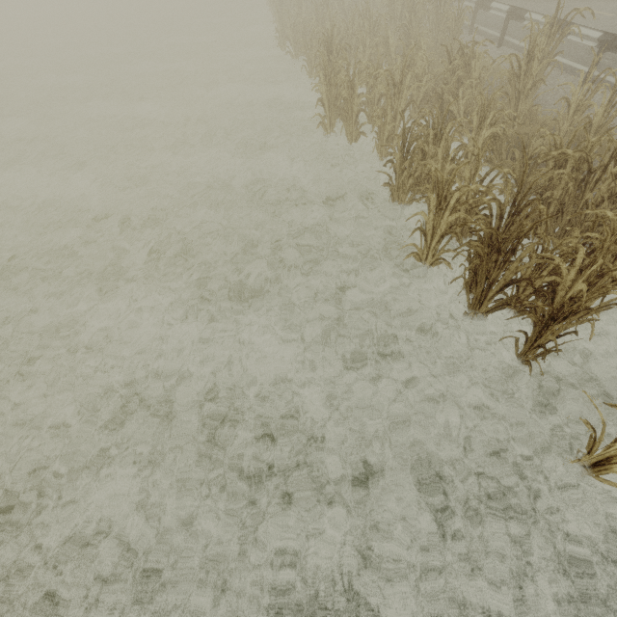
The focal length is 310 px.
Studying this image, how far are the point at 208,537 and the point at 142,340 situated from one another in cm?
305

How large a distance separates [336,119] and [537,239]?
5779 millimetres

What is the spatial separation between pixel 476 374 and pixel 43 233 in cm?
940

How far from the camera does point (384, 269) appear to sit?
17.5 feet

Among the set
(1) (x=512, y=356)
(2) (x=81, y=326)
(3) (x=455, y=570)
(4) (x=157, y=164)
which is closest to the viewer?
(3) (x=455, y=570)

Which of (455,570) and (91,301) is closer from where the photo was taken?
(455,570)

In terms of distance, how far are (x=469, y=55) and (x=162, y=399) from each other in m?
9.30

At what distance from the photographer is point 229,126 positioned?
9.89 meters

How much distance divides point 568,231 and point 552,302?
169cm

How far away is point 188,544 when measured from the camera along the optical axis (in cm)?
327

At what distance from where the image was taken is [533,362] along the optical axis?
4.03 m

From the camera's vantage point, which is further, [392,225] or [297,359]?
[392,225]

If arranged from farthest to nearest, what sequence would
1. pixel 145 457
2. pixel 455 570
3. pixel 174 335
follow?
1. pixel 174 335
2. pixel 145 457
3. pixel 455 570

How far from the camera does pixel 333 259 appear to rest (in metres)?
5.64

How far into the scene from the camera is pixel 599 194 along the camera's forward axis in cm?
401

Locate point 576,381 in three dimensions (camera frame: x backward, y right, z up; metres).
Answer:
(-3.82, 3.32, -0.90)

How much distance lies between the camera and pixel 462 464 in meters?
3.42

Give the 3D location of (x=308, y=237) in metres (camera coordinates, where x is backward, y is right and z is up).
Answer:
(-6.09, 0.01, 1.40)

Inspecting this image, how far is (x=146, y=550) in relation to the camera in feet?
10.7

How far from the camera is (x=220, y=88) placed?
40.3ft

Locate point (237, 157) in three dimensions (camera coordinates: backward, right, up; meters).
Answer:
(-8.53, -1.96, 4.17)

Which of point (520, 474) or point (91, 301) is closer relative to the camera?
point (520, 474)
